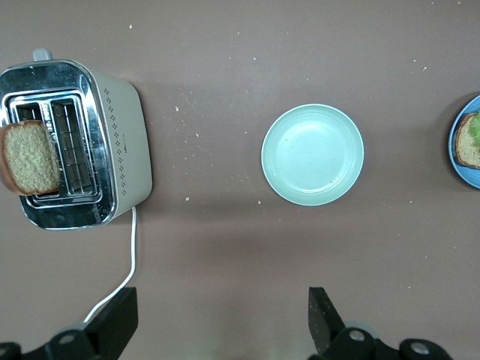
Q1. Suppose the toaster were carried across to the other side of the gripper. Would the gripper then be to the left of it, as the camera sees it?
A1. yes

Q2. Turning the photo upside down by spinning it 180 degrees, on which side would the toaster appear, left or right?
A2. right

